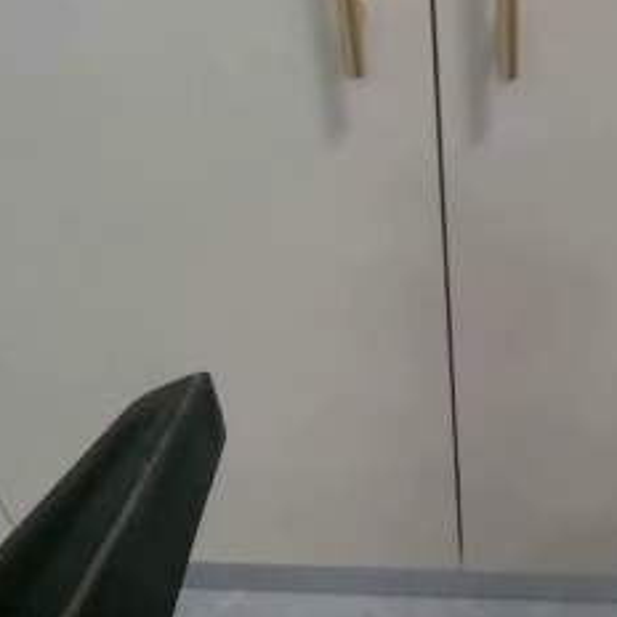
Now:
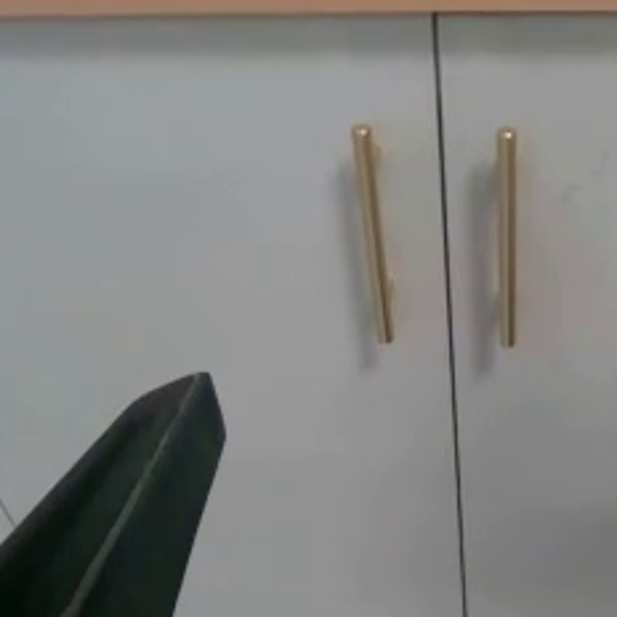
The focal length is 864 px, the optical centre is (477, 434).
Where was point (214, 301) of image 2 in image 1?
[144, 37]
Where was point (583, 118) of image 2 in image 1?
out of view
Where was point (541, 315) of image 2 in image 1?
[549, 51]
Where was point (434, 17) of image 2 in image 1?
out of view
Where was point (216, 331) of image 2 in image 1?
[150, 82]
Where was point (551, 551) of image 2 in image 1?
[559, 401]
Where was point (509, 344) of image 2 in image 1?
[509, 79]
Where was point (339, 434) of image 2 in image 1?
[304, 235]
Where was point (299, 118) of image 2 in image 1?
out of view
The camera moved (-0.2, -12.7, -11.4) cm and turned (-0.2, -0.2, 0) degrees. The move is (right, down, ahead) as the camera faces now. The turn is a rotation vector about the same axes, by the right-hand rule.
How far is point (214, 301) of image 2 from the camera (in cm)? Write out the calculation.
Match in image 1: (144, 37)
Lens distortion: small
With the camera's turn undone = (144, 37) rotated by (0.2, 0.2, 0) degrees = (147, 34)
Shift in y = 34 - 301 = -267 px
Pixels from centre = 34 - 434 = -400 px
Depth = (focal length · move down - pixels from centre · move ahead) / shift = (864 · (-12.7) - (-400) · (-11.4)) / (-267) = (-10972.8 - 4560) / (-267) = -15532.8 / (-267) = 58.2 cm
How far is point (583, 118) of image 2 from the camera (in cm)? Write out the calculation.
Match in image 1: out of view, so can't triangulate
Depth ≈ 47.5 cm
